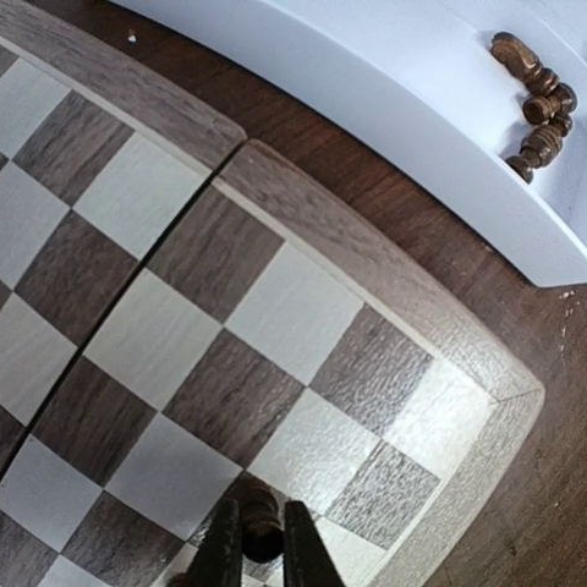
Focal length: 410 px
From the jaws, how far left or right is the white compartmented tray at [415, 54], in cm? 6.7 centimetres right.
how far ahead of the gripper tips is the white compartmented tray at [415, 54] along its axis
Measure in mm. 122 millimetres.
